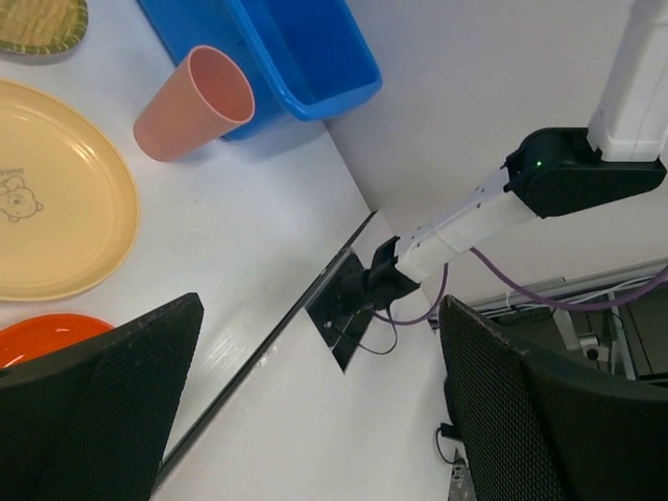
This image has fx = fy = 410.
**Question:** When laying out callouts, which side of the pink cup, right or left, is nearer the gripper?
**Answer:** Right

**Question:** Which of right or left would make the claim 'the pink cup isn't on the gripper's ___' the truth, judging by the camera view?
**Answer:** Right

